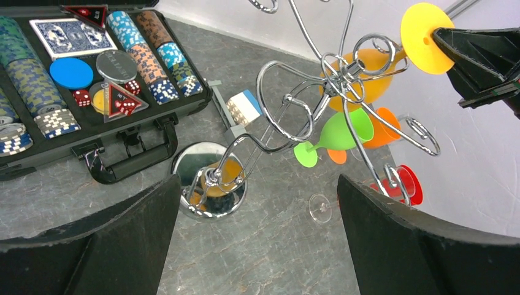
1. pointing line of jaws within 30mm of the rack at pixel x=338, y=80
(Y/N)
N.
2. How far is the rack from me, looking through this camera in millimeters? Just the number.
238
